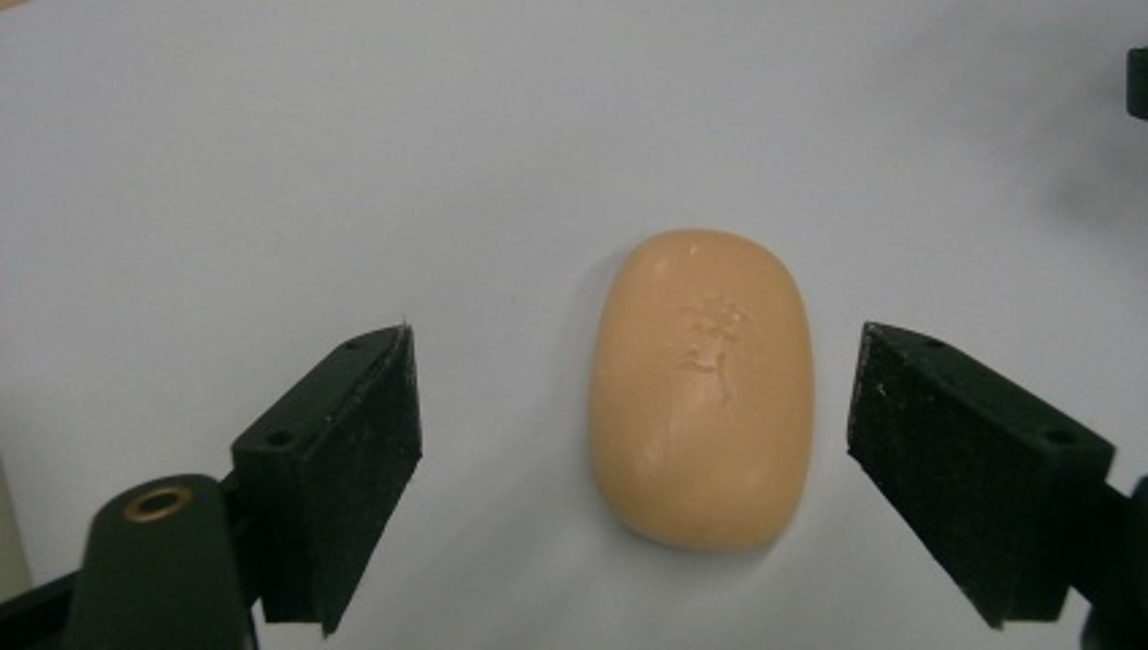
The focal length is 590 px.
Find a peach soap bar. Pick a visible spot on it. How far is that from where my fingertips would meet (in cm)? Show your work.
Where the fingertips would meet: at (627, 358), depth ≈ 11.2 cm
Peach soap bar: at (702, 388), depth ≈ 14.1 cm
Forward = object depth − fingertip depth = 14.1 − 11.2 = 2.9 cm
Right of the fingertips ≈ 2.1 cm
Down from the fingertips ≈ 0.9 cm
Distance = √(forward² + right² + down²) = √(2.9² + 2.1² + 0.9²) = 3.7 cm
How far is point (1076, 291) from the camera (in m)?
0.189
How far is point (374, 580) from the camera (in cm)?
14.1
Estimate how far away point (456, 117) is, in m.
0.226
